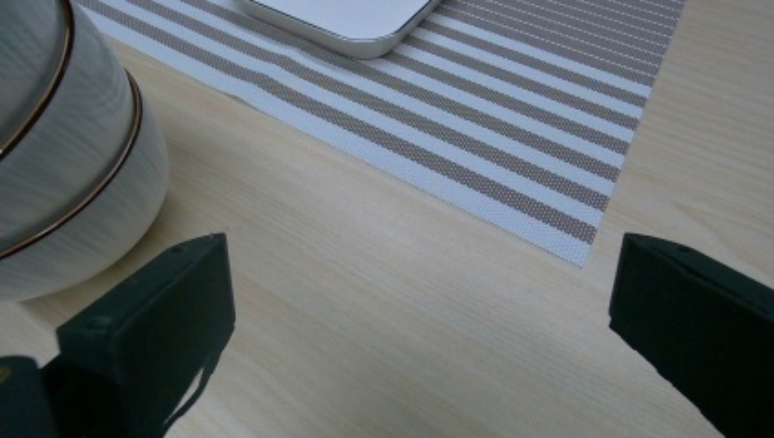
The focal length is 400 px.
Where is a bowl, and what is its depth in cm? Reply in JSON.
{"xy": [72, 250], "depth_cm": 14.5}
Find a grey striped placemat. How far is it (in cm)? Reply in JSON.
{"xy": [493, 114], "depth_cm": 24.5}
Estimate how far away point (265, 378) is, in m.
0.166
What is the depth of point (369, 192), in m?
0.215
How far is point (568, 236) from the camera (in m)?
0.201
